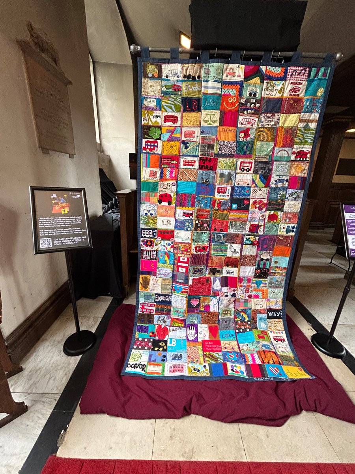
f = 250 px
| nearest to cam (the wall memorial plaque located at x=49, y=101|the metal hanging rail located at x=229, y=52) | metal hanging rail |
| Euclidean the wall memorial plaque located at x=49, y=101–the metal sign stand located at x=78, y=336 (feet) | 6.8 |
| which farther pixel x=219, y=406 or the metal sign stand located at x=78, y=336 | metal sign stand located at x=78, y=336 |
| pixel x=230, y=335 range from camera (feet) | 6.9 |
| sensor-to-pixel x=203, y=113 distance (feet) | 5.9 |
